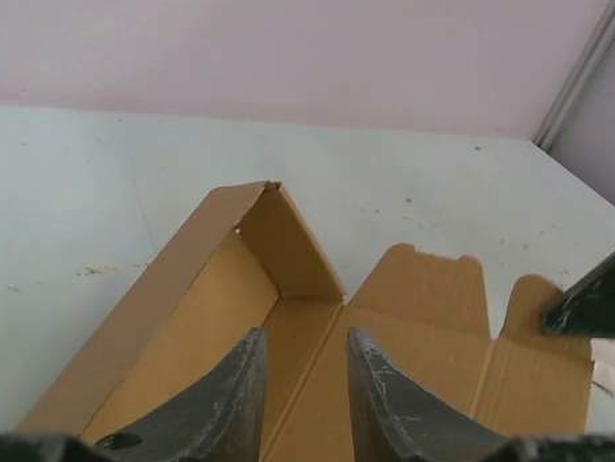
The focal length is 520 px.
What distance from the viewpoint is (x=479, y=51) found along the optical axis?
2.483 ft

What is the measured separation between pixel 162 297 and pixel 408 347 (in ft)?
0.47

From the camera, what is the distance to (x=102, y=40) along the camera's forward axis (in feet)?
1.86

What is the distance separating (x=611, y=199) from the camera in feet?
2.73

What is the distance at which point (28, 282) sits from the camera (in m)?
0.38

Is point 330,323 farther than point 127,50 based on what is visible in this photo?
No

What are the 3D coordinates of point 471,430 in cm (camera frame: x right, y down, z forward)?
(2.5, 3.0, 7.8)

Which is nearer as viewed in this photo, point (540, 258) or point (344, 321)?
point (344, 321)

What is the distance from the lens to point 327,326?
32.3cm

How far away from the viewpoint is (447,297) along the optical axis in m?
0.30

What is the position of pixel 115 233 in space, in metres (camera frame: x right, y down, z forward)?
(-0.165, 0.002, 0.448)

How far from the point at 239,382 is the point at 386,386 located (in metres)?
0.03

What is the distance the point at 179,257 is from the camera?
0.855 ft

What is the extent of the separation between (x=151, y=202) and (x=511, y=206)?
0.46 meters

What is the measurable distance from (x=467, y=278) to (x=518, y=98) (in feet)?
2.09

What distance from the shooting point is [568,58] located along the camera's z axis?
83.0 centimetres

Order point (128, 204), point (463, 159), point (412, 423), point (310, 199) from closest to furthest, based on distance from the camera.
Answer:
1. point (412, 423)
2. point (128, 204)
3. point (310, 199)
4. point (463, 159)

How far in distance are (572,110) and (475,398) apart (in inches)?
30.51

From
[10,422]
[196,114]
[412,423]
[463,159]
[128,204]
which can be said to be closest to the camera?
[412,423]

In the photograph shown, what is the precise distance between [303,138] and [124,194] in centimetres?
26.6

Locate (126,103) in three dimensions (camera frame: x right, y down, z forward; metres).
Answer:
(-0.212, -0.148, 0.617)

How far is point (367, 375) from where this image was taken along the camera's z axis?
4.11 inches
